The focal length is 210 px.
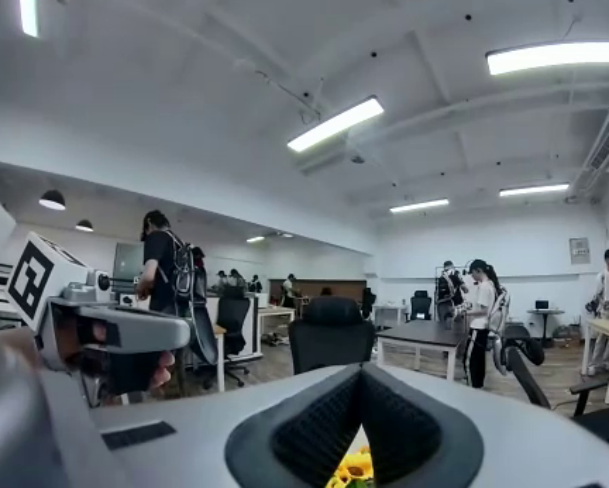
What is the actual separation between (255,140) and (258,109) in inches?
29.70

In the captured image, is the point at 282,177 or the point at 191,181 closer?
the point at 191,181

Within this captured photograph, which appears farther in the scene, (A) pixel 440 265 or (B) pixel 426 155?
(A) pixel 440 265

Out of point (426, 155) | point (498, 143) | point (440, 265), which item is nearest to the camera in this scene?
point (498, 143)

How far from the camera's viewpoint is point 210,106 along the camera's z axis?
299.8 centimetres

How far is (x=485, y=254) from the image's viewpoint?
3.706 meters

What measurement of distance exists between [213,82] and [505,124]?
4.142 metres

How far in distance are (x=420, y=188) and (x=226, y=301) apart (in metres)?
4.369

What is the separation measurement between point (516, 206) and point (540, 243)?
3.348 ft

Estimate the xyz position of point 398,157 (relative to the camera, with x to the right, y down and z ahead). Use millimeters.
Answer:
(1631, -1623, 3498)

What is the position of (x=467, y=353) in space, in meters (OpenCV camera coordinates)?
(1.594, 1.123, 1.575)

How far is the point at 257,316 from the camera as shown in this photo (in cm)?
360.7

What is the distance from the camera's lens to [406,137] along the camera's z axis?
2743mm

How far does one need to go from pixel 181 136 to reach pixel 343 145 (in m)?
2.509

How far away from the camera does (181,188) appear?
2.928 m

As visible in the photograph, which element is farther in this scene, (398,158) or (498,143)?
(398,158)

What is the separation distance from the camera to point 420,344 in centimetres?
159.7

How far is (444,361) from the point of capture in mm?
2650

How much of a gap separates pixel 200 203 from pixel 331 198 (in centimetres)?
289.5

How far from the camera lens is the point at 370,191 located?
4.916 metres

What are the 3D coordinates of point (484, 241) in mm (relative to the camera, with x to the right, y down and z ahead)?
(4058, -114, 3767)

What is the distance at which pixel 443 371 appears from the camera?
7.642ft

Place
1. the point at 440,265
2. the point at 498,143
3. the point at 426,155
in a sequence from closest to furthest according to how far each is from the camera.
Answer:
the point at 498,143
the point at 426,155
the point at 440,265
